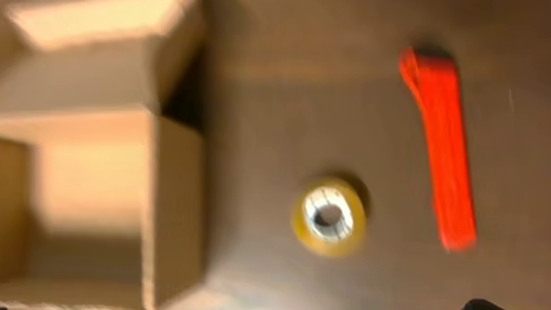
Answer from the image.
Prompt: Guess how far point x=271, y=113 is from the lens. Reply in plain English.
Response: About 37.4 cm.

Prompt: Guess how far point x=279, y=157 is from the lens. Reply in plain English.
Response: About 36.9 cm.

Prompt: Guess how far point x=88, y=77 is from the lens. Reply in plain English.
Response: About 34.1 cm.

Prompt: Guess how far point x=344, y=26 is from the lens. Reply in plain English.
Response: About 37.1 cm.

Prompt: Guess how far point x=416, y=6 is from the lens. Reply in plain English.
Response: About 36.2 cm.

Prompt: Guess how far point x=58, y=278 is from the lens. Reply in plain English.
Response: About 38.6 cm.

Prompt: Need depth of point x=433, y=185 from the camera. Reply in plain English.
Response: Maybe 34.1 cm.

